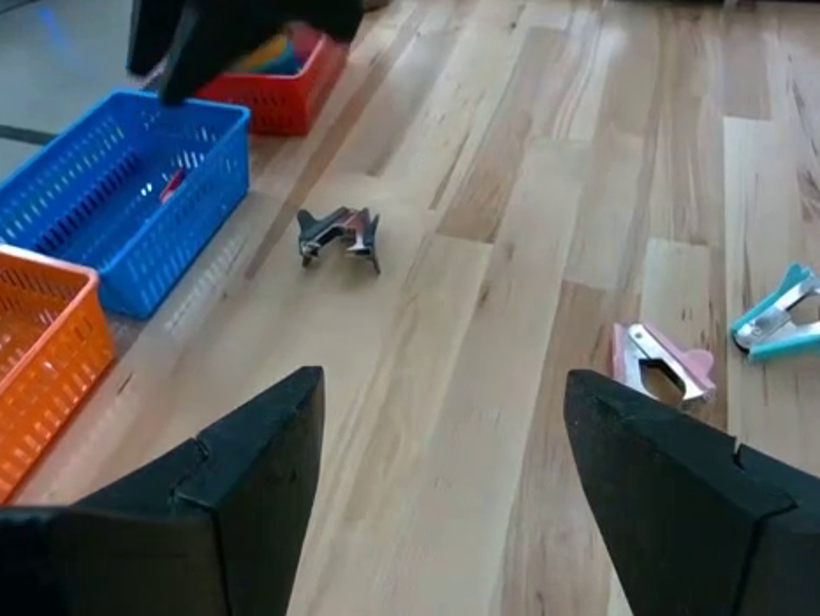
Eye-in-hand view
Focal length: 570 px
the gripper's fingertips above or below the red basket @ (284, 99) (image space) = below
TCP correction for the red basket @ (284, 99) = left: 9.3 cm, up: 5.6 cm
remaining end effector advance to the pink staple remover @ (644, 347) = 16.2 cm
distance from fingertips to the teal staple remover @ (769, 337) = 24.9 cm
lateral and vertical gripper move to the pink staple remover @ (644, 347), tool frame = right: 11.2 cm, down: 6.0 cm
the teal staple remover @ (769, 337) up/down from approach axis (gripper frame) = down: 5.6 cm
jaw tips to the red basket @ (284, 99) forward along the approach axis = 34.2 cm
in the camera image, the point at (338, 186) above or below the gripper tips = above
